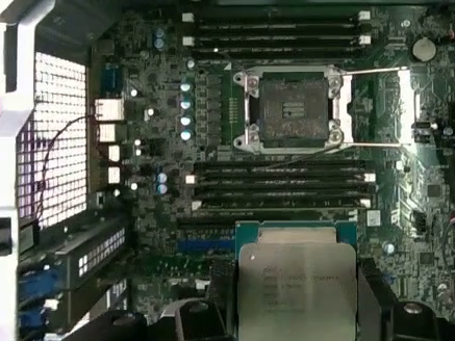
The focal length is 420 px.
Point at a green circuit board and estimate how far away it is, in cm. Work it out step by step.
Pixel: (175, 68)
Edges: (124, 163), (436, 161)
Span in pixels = sqrt((436 - 124)^2 + (163 - 161)^2) = 312 px
Physical span ≈ 27.0 cm
Distance = focal length * physical span / span in pixels = 420 * 27.0 / 312 = 36.3 cm
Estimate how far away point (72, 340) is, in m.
0.09
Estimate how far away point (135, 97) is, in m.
0.36
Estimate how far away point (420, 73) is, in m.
0.36
